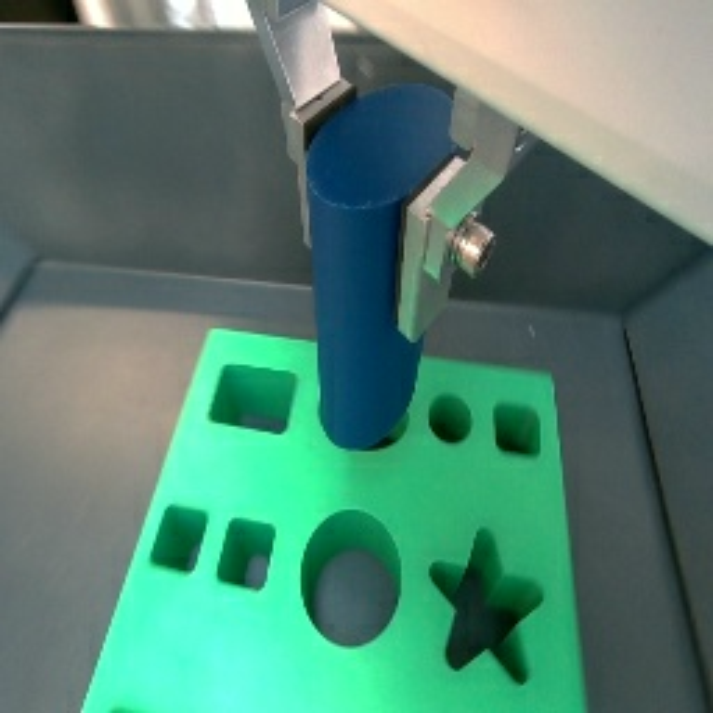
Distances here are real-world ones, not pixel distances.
Q: How much distance lies between the point at column 477, row 246 and the point at column 547, row 296, point to point?
A: about 29 cm
Q: Next, the distance between the point at column 343, row 572 and the point at column 466, row 104.
A: about 23 cm
Q: What's the camera's distance to the point at column 466, row 104?
A: about 10 cm
Q: Depth estimate for the point at column 343, row 572, please.
A: about 27 cm
Q: Distance of the point at column 594, row 486 relative to the point at column 466, row 452?
A: about 11 cm
Q: What's the distance from my viewpoint to the point at column 594, row 486?
A: about 29 cm
Q: Which is closer: the point at column 477, row 246, the point at column 547, row 296?
A: the point at column 477, row 246
Q: Which lies at a shorter distance from the camera: the point at column 394, row 335 or the point at column 466, row 452?
A: the point at column 394, row 335
